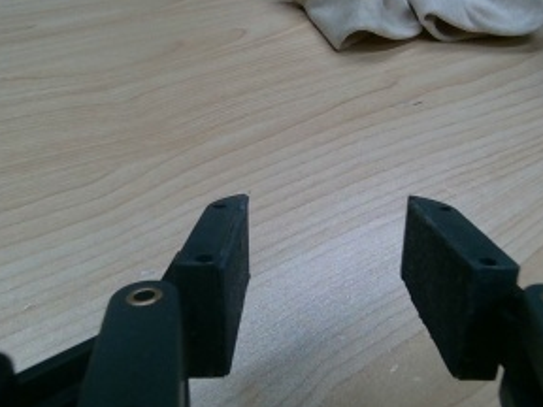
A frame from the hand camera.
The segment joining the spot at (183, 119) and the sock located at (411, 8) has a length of 0.17 metres.
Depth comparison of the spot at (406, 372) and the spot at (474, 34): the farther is the spot at (474, 34).
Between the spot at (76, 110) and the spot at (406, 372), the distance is 0.19 metres.
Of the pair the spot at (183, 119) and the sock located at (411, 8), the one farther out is the sock located at (411, 8).
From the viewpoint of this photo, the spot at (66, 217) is 0.16 metres away.
